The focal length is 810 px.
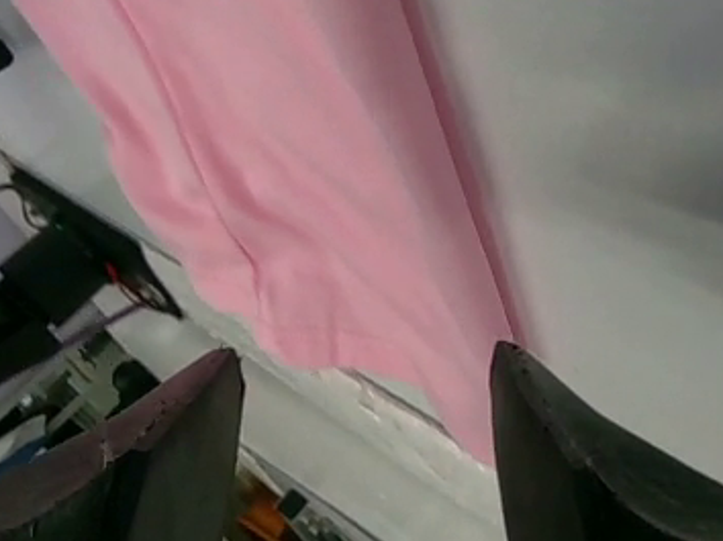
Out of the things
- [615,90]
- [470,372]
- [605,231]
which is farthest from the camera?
[470,372]

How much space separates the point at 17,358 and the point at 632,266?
49.3cm

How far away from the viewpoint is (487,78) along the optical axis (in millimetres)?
160

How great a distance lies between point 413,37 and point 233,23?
61 mm

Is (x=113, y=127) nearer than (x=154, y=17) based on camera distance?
No

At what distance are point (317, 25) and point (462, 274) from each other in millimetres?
83

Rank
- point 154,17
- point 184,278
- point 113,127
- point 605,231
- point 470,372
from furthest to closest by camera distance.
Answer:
point 184,278 > point 113,127 > point 470,372 > point 154,17 > point 605,231

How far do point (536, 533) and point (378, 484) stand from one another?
0.488 metres

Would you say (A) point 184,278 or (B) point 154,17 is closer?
(B) point 154,17

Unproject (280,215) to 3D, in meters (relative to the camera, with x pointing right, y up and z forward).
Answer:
(-0.028, 0.019, 0.283)

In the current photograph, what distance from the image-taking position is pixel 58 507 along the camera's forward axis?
0.254ft

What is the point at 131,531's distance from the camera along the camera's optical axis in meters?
0.085

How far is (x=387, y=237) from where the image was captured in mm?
243

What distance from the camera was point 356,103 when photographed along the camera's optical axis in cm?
19.5

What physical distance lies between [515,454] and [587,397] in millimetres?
131

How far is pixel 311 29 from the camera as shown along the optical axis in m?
0.183

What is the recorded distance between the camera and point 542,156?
6.55 inches

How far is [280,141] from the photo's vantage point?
9.49 inches

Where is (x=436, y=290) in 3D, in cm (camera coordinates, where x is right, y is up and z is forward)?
(2.3, -0.6, 24.7)

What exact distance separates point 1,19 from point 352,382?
23.8cm

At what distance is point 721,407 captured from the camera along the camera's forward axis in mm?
189

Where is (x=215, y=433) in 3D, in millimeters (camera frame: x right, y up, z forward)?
(-22, -25, 123)

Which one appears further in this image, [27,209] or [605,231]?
[27,209]
